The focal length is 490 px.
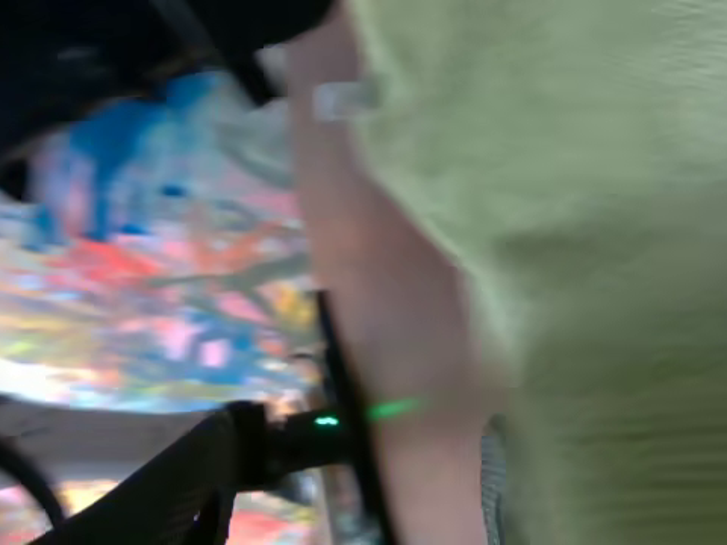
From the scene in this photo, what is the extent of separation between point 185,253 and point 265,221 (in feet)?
0.776

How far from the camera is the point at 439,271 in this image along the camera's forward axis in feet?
0.745

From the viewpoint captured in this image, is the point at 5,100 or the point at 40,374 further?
the point at 40,374

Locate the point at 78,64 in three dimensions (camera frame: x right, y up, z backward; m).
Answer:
(-0.087, 0.063, -0.146)

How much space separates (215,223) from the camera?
1299 mm

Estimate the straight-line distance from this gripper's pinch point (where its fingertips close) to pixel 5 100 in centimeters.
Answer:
14.9

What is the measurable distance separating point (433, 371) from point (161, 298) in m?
1.317

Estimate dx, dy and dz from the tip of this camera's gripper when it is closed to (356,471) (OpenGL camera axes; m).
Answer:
(-0.005, -0.161, -0.387)

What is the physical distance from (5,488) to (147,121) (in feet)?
2.982

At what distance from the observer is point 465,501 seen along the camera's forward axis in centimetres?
24.4

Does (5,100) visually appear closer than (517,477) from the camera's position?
No

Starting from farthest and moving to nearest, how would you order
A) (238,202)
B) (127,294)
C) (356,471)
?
(127,294) > (238,202) > (356,471)

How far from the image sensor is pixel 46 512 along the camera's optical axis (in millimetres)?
361

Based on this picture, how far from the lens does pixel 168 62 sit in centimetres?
16.0

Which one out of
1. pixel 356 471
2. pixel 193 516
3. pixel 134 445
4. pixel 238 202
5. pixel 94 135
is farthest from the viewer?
pixel 238 202

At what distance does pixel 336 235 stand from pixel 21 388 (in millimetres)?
1514

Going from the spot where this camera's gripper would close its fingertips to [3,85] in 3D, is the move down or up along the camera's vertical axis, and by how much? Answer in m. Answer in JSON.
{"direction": "up", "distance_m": 0.091}

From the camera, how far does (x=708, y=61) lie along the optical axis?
0.085 metres

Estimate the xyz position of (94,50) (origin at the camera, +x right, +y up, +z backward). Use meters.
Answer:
(-0.081, 0.067, -0.145)

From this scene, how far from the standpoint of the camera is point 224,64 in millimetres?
133

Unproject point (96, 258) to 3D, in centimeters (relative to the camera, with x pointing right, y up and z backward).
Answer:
(-69.8, 3.7, -126.6)

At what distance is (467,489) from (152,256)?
49.16 inches

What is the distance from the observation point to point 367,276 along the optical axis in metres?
0.384

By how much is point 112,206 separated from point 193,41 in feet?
3.940

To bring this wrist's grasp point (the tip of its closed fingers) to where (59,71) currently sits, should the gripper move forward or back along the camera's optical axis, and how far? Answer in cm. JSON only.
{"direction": "forward", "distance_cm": 5.1}

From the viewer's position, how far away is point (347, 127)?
1.190ft

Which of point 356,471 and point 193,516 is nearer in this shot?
point 193,516
